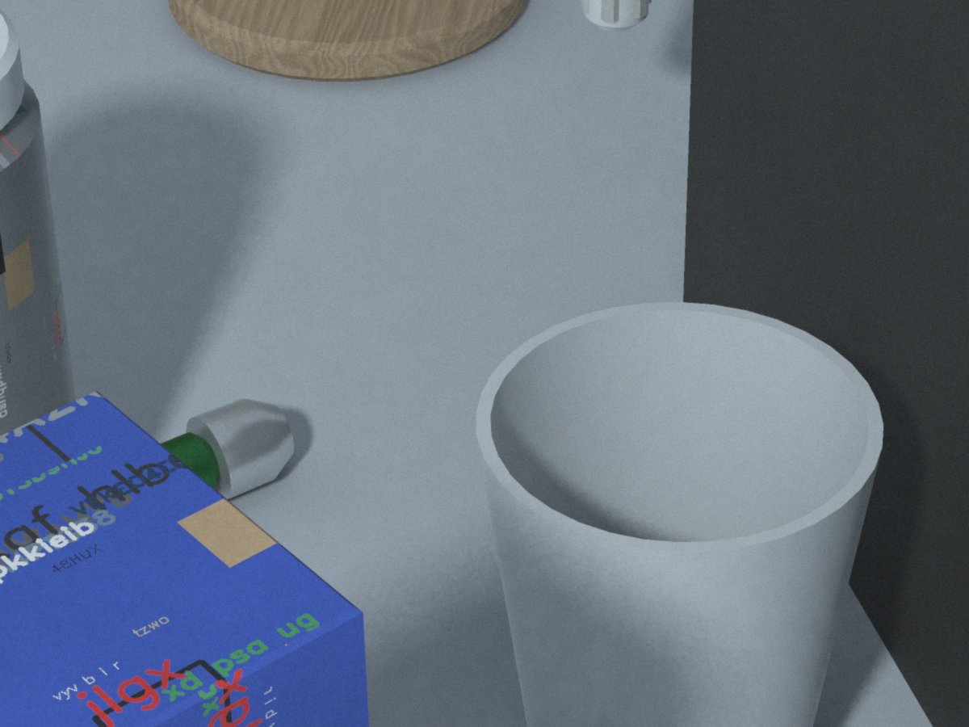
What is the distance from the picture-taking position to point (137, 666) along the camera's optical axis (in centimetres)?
34.8

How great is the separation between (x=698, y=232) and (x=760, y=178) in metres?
0.061

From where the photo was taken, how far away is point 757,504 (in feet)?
2.079

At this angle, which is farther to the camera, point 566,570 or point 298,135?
point 298,135

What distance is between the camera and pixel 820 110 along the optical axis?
662 mm

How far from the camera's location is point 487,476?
1.903 ft

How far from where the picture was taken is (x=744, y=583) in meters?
0.562

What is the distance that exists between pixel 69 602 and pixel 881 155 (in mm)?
314

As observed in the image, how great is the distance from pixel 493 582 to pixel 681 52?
26.1 centimetres

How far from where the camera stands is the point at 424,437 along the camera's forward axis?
0.750 meters

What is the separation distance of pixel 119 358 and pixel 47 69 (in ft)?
0.519

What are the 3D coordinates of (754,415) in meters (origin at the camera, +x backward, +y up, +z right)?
(-0.624, -0.011, 0.059)

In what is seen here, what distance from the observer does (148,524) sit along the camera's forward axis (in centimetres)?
37.0

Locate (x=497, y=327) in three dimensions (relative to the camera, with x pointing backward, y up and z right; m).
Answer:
(-0.789, 0.010, 0.003)

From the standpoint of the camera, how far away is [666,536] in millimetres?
646

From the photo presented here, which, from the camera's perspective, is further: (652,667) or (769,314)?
(769,314)

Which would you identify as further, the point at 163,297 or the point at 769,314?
the point at 163,297

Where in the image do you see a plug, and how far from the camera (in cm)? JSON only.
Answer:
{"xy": [236, 445], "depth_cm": 71.7}
